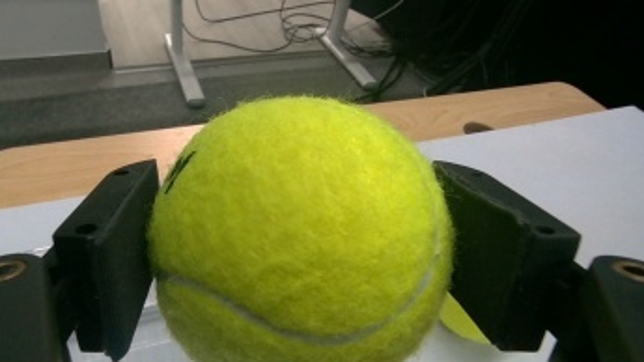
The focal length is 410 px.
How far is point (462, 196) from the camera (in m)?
0.095
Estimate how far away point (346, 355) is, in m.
0.079
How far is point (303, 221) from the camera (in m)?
0.074
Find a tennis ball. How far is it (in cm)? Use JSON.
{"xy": [301, 232], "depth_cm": 7.4}
